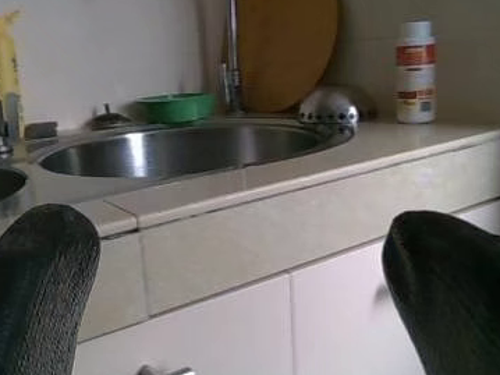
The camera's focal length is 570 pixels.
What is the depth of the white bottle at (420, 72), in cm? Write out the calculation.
Real size ≈ 4.7 cm
Edge pixels: (397, 72), (435, 72)
Apparent size = 435 - 397 = 38 px
Depth = focal length · real size / apparent size = 570 · 4.7 / 38 = 70.5 cm
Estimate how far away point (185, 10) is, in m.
1.055
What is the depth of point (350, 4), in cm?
85.9
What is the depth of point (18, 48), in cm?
89.9
